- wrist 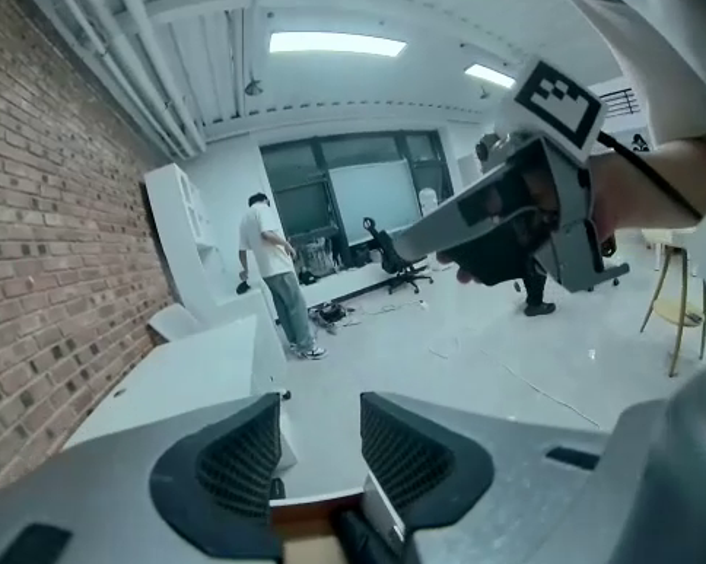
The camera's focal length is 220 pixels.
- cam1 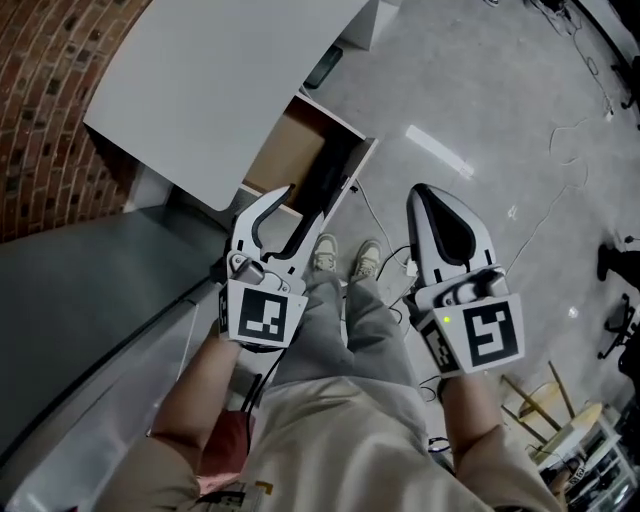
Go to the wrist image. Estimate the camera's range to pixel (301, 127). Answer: About 2.70m.
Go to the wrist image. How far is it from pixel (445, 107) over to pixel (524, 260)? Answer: About 5.04m.
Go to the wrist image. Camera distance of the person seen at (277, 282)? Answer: About 1.76m.
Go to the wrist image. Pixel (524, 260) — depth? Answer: About 0.17m.
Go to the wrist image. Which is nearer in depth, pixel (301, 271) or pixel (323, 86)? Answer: Pixel (323, 86).
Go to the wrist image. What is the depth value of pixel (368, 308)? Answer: About 2.76m.
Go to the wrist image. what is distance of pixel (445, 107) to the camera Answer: About 3.54m.
